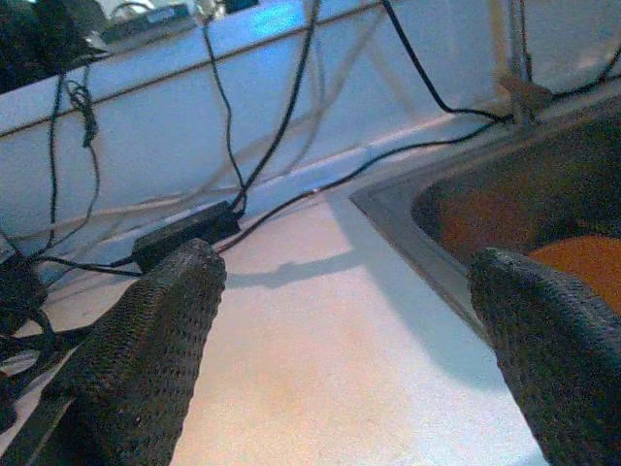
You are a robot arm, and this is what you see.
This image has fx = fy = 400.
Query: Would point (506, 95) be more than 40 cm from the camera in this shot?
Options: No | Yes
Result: Yes
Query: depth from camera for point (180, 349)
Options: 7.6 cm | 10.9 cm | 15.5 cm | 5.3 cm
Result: 7.6 cm
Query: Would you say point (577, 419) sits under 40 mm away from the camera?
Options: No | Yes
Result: No
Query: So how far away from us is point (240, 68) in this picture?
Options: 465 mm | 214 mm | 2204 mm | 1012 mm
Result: 465 mm
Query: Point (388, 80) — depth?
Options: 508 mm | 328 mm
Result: 508 mm
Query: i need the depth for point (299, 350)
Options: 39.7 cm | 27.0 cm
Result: 27.0 cm
